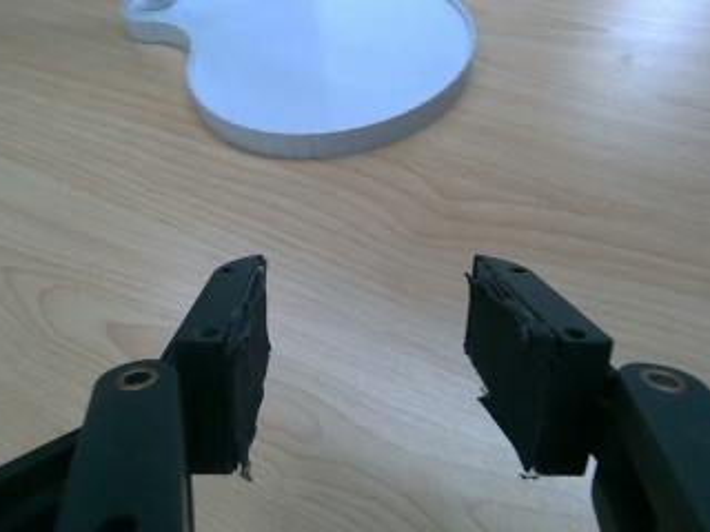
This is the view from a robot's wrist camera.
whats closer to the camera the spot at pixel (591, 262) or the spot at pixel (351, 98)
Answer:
spot at pixel (591, 262)
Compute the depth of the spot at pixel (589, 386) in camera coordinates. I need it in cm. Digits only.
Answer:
7.3
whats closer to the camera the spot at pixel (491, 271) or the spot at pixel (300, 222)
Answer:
spot at pixel (491, 271)
